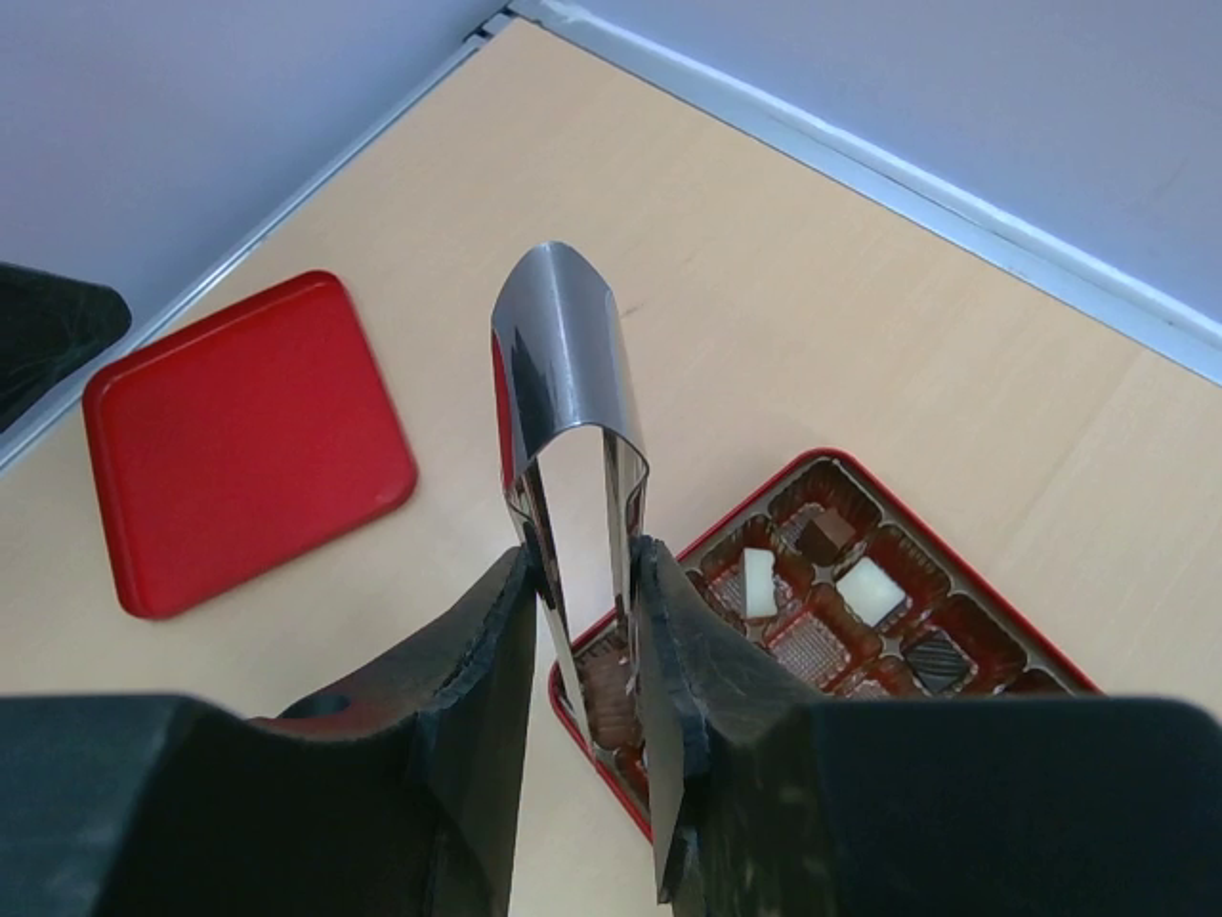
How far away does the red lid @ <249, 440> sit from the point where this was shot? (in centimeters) 46.8
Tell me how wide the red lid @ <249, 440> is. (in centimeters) 18.8
